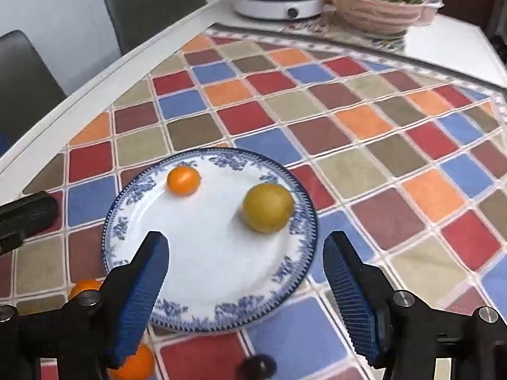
**Knock the orange near 138,367 into the yellow-green fruit near 267,207: which way does the yellow-green fruit near 267,207 go on camera, right or left?**
right

**Trimming the picture from its left side, which would disappear sooner: the yellow-green fruit near 267,207 or the orange near 138,367?**
the orange

**Suppose the photo is turned upside down. Does the yellow-green fruit near 267,207 end up nearer the top than the orange near 138,367?**
no

